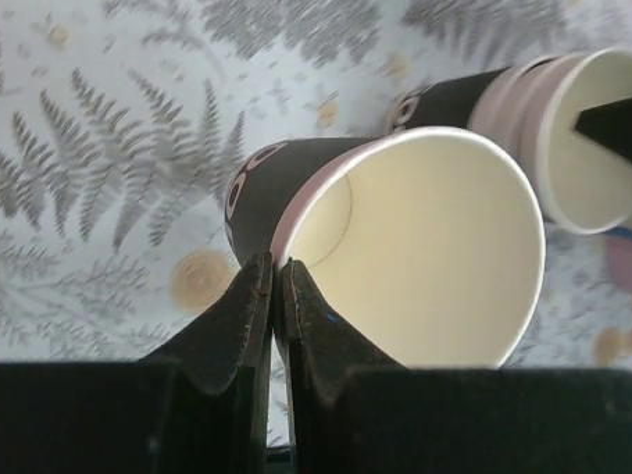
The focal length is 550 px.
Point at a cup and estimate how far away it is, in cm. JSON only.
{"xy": [589, 189], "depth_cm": 26.9}
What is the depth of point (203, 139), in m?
0.32
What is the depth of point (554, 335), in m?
0.48
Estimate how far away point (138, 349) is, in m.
0.32
